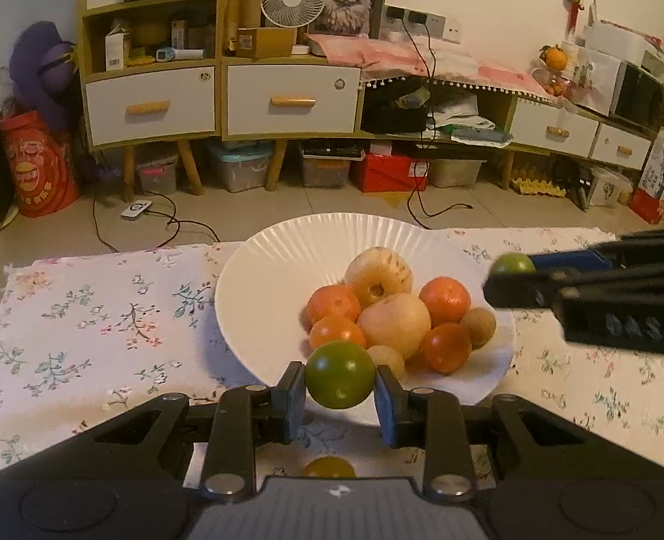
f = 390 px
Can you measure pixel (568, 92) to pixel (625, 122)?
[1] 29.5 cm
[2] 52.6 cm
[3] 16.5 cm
1
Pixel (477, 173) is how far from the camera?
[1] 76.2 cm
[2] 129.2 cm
2
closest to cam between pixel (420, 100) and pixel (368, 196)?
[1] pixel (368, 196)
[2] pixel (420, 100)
2
